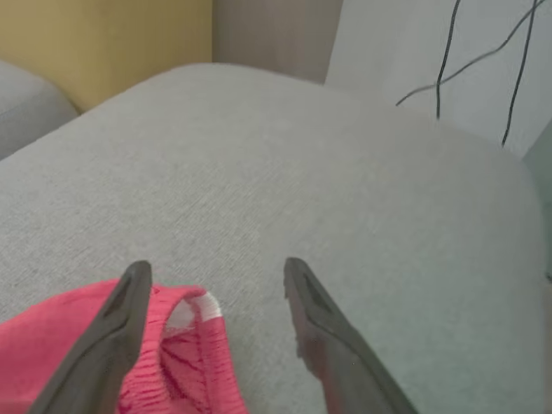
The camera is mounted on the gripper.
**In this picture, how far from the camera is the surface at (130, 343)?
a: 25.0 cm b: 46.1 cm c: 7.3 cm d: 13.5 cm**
c

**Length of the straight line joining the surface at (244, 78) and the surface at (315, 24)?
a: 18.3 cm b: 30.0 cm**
b

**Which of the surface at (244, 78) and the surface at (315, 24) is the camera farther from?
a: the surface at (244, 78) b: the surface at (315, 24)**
b

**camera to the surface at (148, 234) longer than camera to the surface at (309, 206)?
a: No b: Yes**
a

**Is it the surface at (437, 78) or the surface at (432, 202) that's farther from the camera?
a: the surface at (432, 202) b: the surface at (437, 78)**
b

